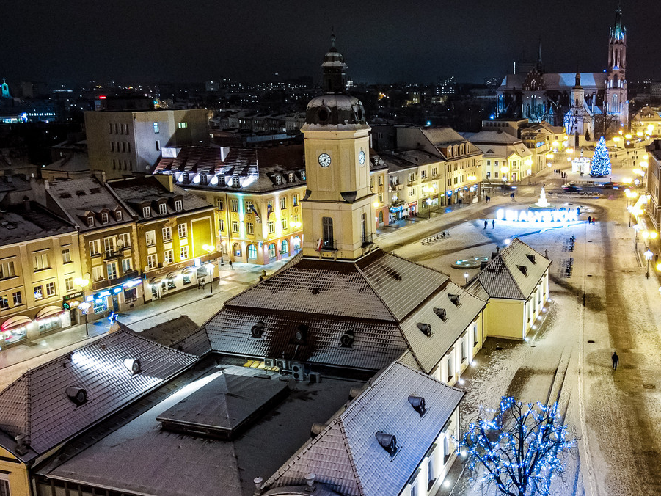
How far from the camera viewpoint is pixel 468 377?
42995 mm

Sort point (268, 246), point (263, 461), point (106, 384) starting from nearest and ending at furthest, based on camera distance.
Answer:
point (263, 461) < point (106, 384) < point (268, 246)

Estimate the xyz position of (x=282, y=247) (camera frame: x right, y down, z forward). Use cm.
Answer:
(-544, -4, 7866)

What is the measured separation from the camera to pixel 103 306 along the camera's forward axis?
6119 centimetres

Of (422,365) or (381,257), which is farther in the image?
(381,257)

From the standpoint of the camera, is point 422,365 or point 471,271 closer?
point 422,365

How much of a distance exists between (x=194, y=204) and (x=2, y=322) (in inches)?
896

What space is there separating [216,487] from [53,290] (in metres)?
37.4

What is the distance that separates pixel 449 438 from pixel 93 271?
38241 millimetres

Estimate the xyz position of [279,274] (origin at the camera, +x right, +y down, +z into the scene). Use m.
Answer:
(-3.06, 1.63, 42.26)

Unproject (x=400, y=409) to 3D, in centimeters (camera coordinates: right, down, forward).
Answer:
(292, 677, 2881)

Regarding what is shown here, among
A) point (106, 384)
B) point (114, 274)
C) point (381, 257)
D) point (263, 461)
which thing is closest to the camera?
point (263, 461)

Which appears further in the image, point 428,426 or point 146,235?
point 146,235

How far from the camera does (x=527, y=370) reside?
143 feet

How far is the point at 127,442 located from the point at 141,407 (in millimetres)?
3430

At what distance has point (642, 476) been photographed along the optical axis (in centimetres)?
3087

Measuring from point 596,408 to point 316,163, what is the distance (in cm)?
2146

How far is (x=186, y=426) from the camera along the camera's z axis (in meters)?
28.4

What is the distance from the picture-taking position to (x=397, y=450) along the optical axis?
2652 cm

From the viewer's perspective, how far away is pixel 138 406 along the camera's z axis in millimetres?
31923

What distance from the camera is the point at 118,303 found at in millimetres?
62425

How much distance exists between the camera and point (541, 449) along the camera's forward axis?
87.1ft

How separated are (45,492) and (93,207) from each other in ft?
125
